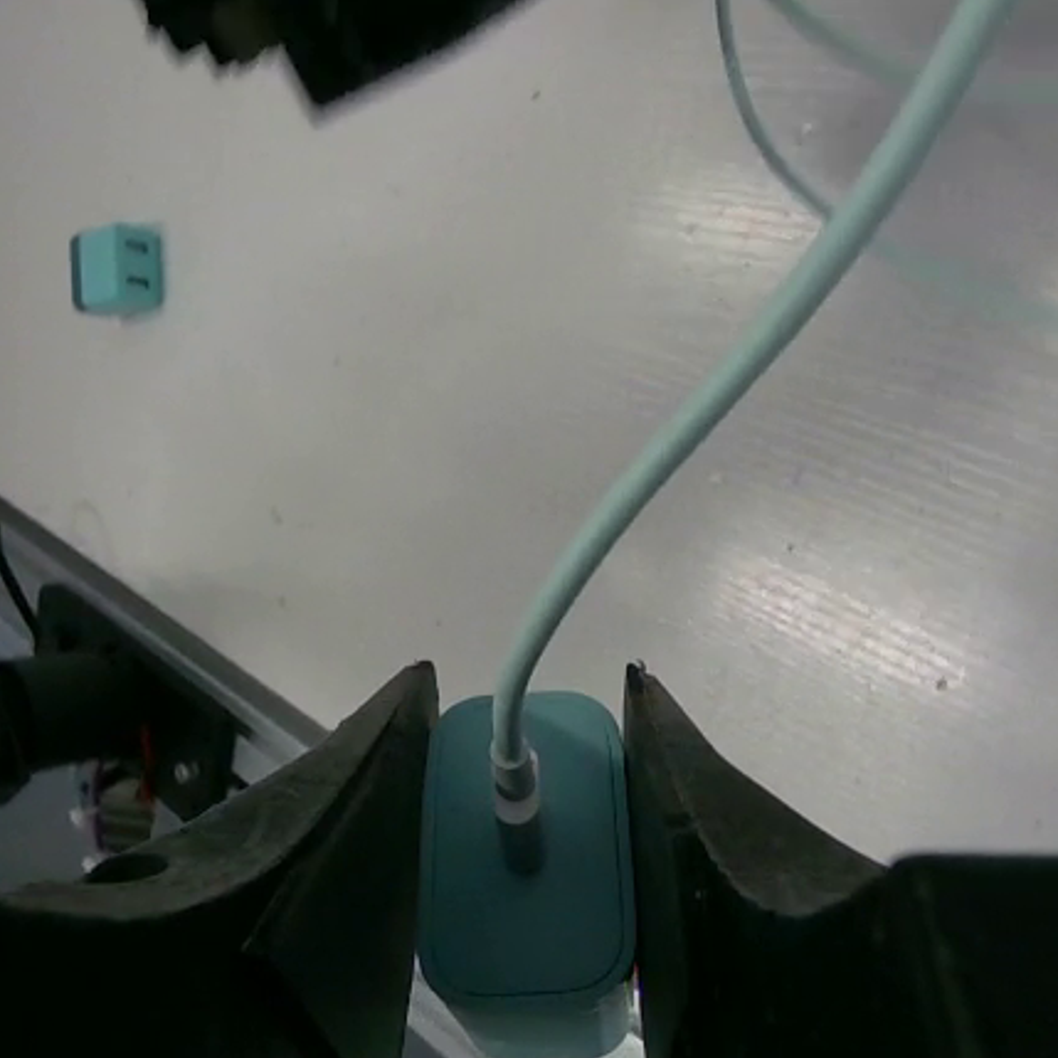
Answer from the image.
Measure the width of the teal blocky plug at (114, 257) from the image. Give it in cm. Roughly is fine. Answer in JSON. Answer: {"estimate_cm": 5}
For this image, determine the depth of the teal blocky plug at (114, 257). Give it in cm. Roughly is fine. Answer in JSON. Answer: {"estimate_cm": 49}
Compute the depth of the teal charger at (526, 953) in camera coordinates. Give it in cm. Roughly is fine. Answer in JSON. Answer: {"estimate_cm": 12}
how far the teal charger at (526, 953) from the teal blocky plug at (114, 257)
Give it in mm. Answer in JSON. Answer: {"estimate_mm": 480}
